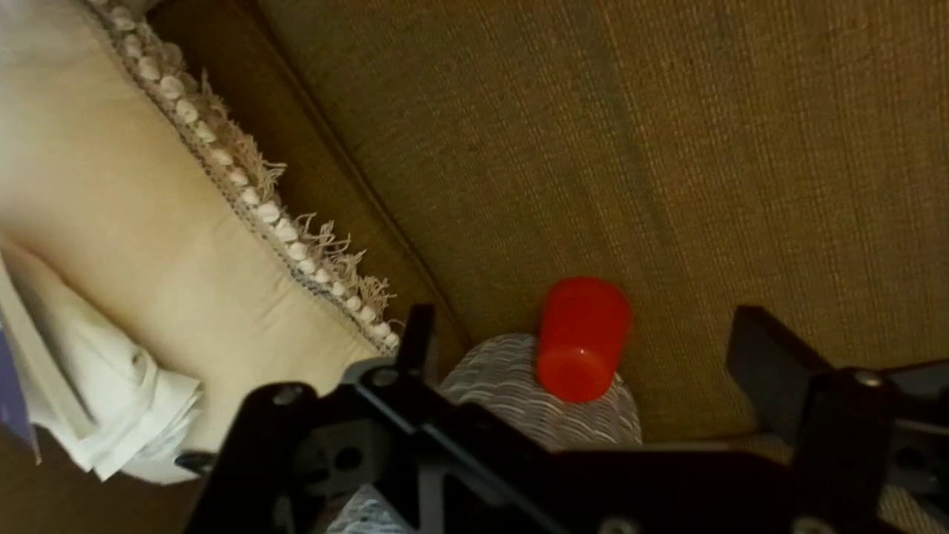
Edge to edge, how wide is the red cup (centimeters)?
6.6
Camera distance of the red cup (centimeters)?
43.0
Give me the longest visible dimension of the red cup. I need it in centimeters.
10.3
